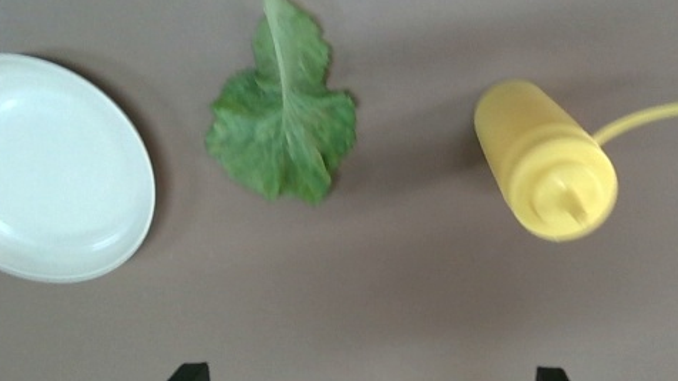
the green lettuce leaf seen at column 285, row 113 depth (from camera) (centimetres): 44.1
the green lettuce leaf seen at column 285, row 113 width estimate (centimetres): 11.0
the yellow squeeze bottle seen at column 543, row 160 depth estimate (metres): 0.307
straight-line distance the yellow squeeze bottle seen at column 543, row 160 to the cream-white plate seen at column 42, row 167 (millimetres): 424
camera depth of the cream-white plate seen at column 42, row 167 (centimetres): 46.9
